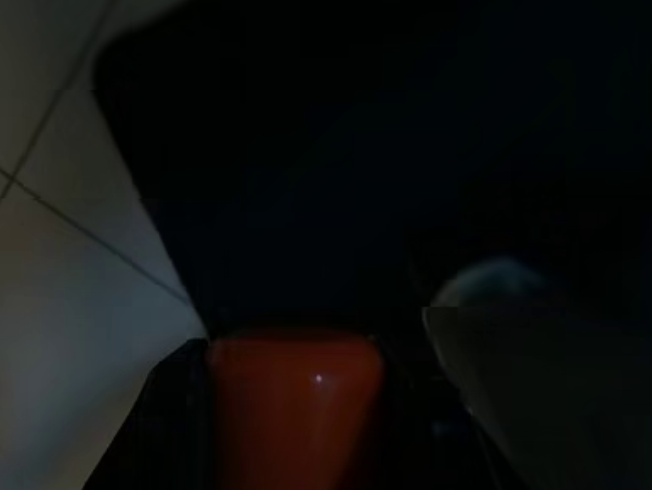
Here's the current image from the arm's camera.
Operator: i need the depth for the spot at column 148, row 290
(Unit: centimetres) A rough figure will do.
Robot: 68 cm.
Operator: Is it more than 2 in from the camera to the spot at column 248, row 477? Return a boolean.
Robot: True
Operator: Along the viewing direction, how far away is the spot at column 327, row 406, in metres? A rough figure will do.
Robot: 0.09 m.
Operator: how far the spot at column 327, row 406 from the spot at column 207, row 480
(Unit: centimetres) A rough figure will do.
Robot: 2 cm.
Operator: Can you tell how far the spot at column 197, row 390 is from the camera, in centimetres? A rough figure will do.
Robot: 9 cm.
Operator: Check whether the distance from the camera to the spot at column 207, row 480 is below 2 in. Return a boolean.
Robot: False
